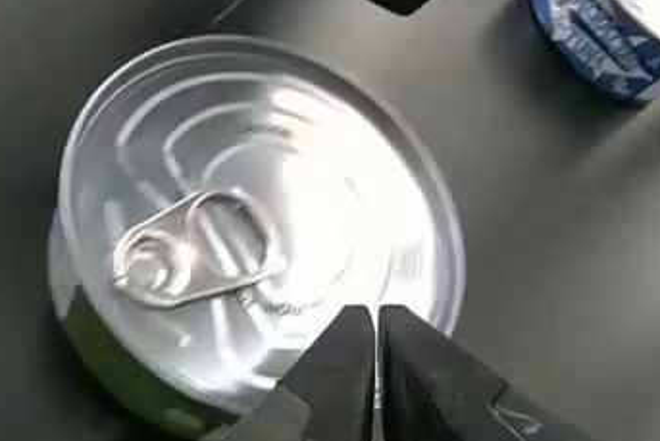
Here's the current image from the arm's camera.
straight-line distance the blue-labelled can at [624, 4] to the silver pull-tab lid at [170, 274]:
8.8in
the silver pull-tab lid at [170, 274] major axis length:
1.2in
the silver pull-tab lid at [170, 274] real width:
0.7in
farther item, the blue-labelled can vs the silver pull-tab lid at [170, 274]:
The blue-labelled can
